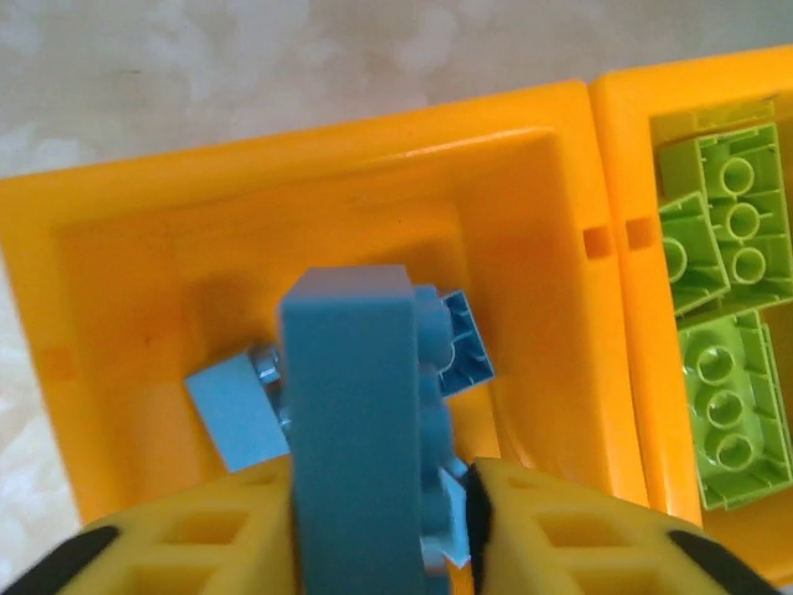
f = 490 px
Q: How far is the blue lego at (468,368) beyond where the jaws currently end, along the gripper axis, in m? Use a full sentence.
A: Along where the gripper points, the separation between its tips and the blue lego at (468,368) is 0.066 m.
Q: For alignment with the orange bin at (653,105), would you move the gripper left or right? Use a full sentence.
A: With the gripper as reference, the orange bin at (653,105) sits to the right.
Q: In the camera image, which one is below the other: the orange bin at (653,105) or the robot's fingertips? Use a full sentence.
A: In the camera image, the robot's fingertips are below the orange bin at (653,105).
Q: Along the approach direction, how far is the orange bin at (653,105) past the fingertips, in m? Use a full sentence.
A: Counting only the direction the gripper points, the orange bin at (653,105) is ahead of the jaw tips by 0.043 m.
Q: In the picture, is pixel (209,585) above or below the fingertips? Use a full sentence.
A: Pixel (209,585) appears below the fingertips in the picture.
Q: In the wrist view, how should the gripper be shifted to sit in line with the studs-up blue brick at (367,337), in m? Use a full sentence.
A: To point right at the studs-up blue brick at (367,337), I need to shift 0.003 m to the left and 0.039 m up.
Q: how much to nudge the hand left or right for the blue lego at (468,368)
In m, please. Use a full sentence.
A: The off-center distance of the blue lego at (468,368) from the gripper centerline is 0.025 m to the right.
